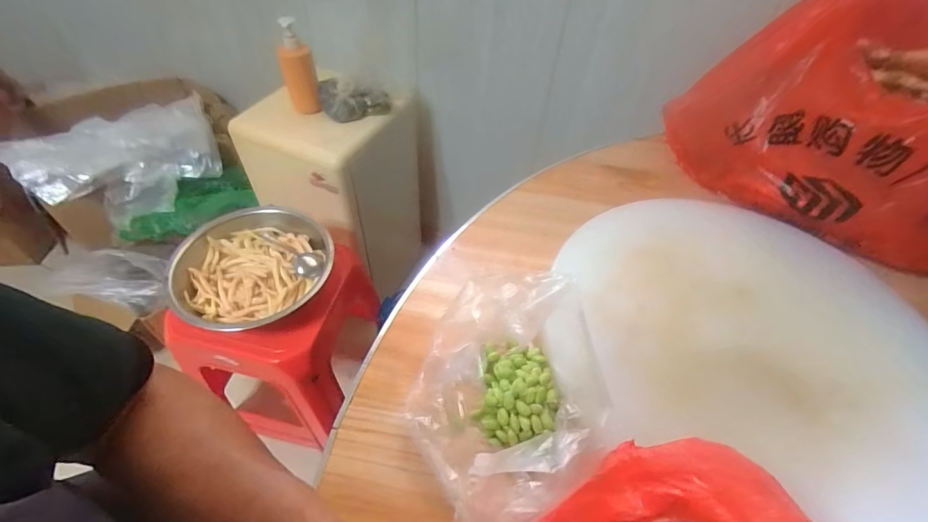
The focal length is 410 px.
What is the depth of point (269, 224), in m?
0.77
